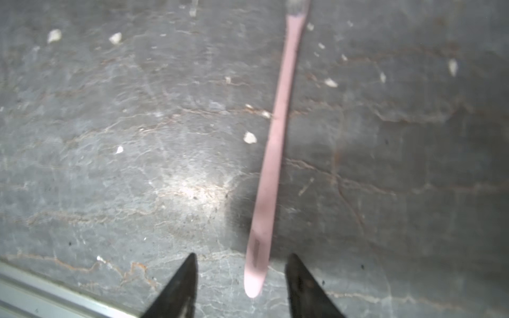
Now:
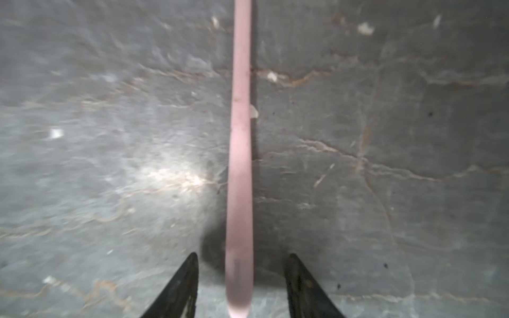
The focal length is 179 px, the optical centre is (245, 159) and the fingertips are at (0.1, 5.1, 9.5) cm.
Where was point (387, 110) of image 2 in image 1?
[352, 139]
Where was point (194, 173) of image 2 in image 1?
[209, 181]
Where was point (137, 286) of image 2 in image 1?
[162, 268]
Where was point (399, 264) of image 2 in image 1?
[374, 266]
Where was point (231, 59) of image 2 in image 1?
[238, 102]
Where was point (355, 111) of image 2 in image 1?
[327, 139]
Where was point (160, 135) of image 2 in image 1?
[187, 152]
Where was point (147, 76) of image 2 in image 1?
[181, 113]
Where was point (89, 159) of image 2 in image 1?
[139, 168]
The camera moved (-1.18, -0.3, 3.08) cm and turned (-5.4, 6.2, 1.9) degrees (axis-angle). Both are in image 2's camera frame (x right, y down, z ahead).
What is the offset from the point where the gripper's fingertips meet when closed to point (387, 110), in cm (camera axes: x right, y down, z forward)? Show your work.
Match in image 1: (352, 139)
Lens distortion: small
Corrected for the turn = (352, 139) rotated by (5.4, -6.2, -1.9) degrees = (328, 120)
Disparity in x = 328 − 387 = -59 px
Pixels from centre = 328 − 245 = 83 px
Depth = (focal length × move right − pixels from centre × move ahead) ÷ disparity = (179 × (-1.18) − 83 × 3.08) ÷ (-59) = (-211.22 − 255.64) ÷ (-59) = -466.86 ÷ (-59) = 7.9 cm
Right of the camera ≈ 6.3 cm
Down from the camera ≈ -2.0 cm
From the fingertips = (right, down, depth) − fingertips = (6.3, -2.0, 7.9) − (0.1, 5.1, 9.5) = (6.2, -7.1, -1.6) cm
Between the fingers? no
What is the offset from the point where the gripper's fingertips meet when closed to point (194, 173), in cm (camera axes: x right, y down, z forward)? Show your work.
Match in image 1: (209, 181)
Lens distortion: small
Corrected for the turn = (209, 181) rotated by (5.4, -6.2, -1.9) degrees = (189, 166)
Disparity in y = 166 − 173 = -7 px, too small to triangulate
Depth by eye ≈ 9.0 cm
Right of the camera = (x − centre x) × depth ÷ focal length = (194 − 245) × 9.0 ÷ 179 = -2.6 cm
Down from the camera = (y − centre y) × depth ÷ focal length = (173 − 159) × 9.0 ÷ 179 = 0.7 cm
From the fingertips = (right, down, depth) − fingertips = (-2.6, 0.7, 9.0) − (0.1, 5.1, 9.5) = (-2.7, -4.4, -0.5) cm
Between the fingers? no
